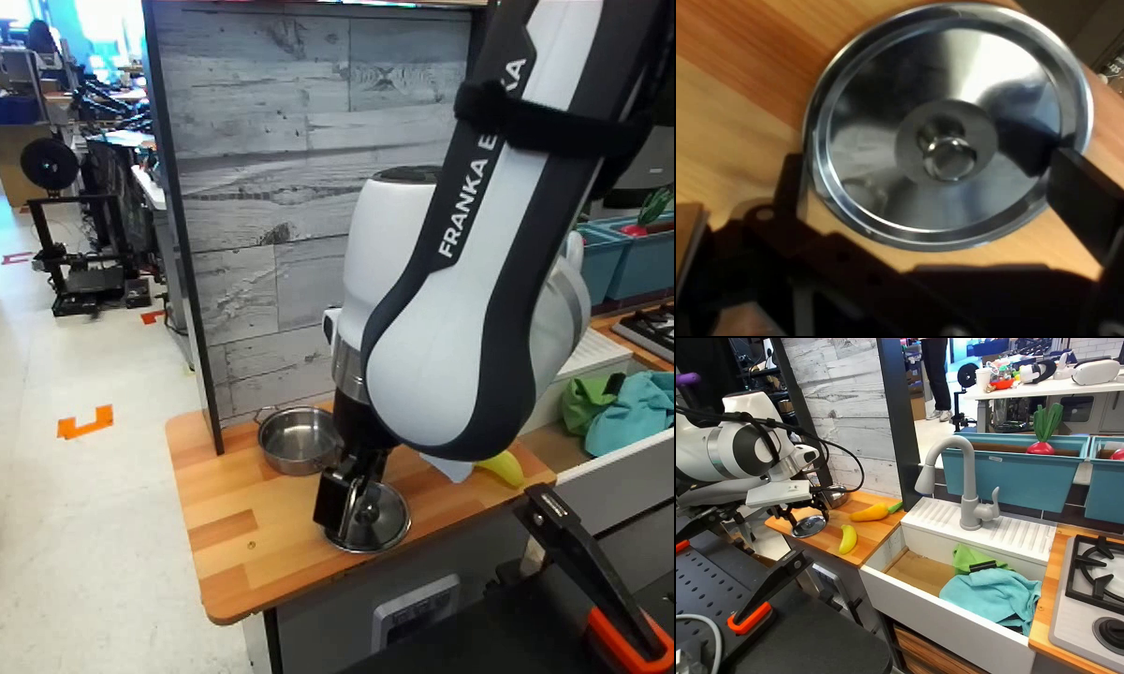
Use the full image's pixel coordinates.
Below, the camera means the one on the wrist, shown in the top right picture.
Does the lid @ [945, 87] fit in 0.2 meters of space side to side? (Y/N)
Y.
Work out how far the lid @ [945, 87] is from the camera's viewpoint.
~0.151 meters.
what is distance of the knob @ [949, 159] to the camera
~0.155 meters.
